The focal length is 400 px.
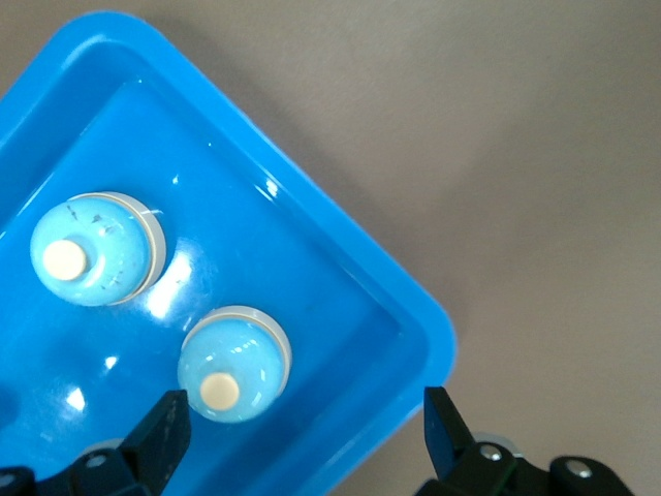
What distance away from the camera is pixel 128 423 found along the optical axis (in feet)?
0.816

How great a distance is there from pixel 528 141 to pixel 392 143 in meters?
0.077

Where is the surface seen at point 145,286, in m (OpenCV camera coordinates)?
(-0.105, 0.021, 0.222)

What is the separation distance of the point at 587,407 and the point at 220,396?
22.4 centimetres

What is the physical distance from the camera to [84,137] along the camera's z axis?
225 millimetres

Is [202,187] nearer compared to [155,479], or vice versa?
[155,479]

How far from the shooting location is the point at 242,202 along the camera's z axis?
23.0cm

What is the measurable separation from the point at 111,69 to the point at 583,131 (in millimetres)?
259

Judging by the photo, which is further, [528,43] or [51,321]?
[51,321]

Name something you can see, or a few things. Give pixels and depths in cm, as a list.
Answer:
- blue bell (232,368): 20.3 cm

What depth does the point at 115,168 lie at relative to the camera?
0.228 meters

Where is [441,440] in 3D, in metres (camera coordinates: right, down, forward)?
(0.034, 0.059, 0.123)

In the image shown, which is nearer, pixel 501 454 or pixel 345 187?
pixel 501 454

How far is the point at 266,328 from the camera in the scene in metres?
0.223

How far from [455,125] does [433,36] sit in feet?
0.162

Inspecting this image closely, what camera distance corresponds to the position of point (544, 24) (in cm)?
21.6

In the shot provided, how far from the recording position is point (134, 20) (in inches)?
7.31

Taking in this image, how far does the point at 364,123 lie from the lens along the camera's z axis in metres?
0.225
